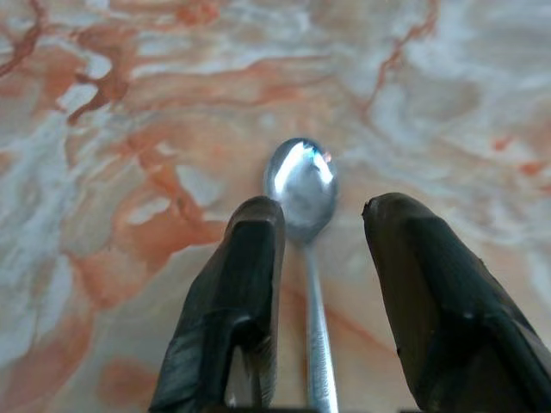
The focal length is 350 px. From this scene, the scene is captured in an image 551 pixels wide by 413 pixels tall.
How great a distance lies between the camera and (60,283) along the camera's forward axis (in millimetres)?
159

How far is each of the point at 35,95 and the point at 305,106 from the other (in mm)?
176

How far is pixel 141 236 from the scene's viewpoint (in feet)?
0.569

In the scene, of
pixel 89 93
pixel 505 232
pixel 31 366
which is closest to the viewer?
pixel 31 366

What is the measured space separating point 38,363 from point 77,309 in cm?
2.4

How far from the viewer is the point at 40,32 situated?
0.842 ft

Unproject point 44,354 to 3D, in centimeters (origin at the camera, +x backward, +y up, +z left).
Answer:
(-14.3, -6.3, 9.6)

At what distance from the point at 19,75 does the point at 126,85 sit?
7.5 centimetres

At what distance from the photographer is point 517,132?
211 mm

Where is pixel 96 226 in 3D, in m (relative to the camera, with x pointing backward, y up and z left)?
(-0.175, -0.012, 0.091)

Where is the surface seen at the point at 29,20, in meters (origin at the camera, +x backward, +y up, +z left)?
(-0.262, 0.139, 0.187)

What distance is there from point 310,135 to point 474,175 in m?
0.095

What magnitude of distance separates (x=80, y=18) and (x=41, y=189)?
0.512 feet

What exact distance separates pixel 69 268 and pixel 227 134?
0.360 feet

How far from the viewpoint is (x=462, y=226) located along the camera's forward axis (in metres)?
0.177

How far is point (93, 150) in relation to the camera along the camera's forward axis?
202 millimetres

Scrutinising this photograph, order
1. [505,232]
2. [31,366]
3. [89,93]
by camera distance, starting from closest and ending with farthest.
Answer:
1. [31,366]
2. [505,232]
3. [89,93]

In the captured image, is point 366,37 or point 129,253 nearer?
point 129,253

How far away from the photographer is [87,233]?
0.568ft

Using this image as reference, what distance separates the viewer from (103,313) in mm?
153

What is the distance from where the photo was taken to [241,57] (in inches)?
9.74

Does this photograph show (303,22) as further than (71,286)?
Yes

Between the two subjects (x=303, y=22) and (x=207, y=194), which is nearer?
(x=207, y=194)
